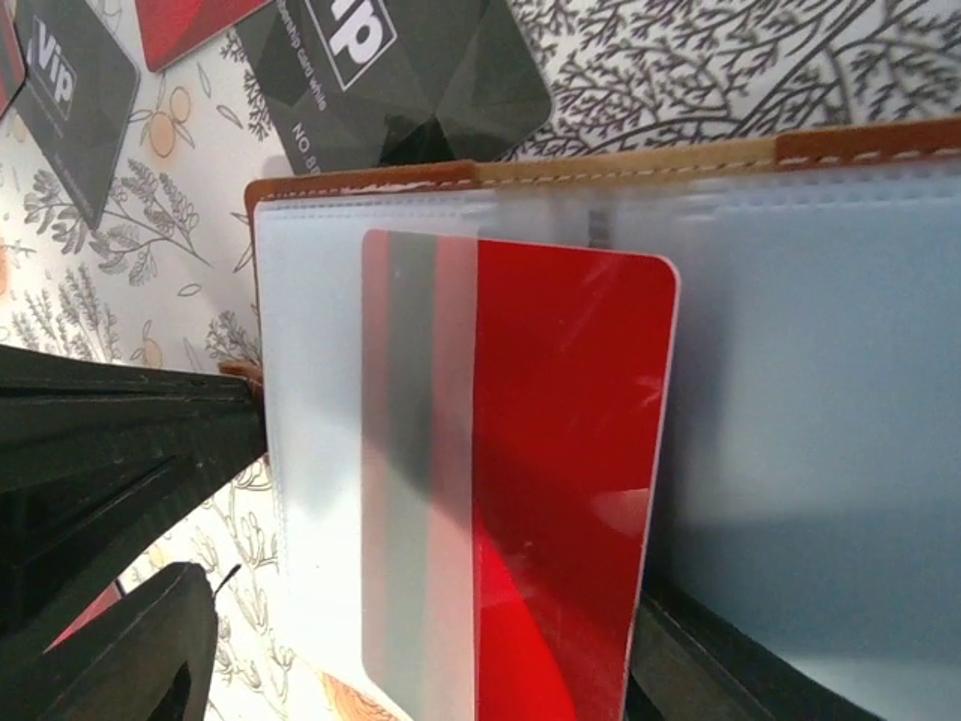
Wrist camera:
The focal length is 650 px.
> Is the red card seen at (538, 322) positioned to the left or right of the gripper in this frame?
Right.
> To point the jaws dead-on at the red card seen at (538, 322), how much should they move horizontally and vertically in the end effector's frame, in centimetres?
Right 1.6 centimetres, up 4.1 centimetres.
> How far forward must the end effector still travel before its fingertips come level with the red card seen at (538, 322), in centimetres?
0.5 centimetres.
